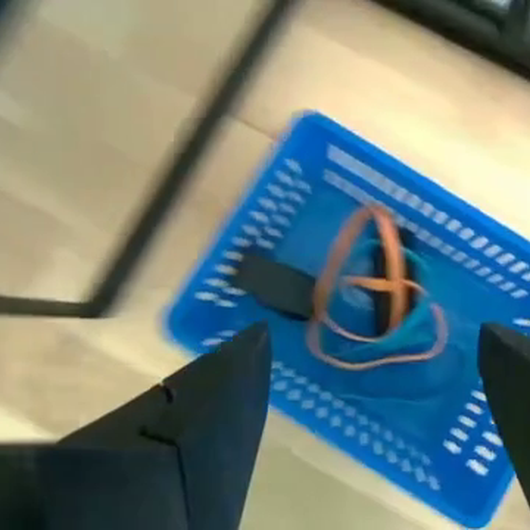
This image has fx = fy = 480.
1. From the fingertips, how far forward (along the gripper axis) is the blue basket seen at (383,368)?
11.1 centimetres
2. is the blue basket seen at (383,368) on the gripper's right side
Answer yes or no.
Yes
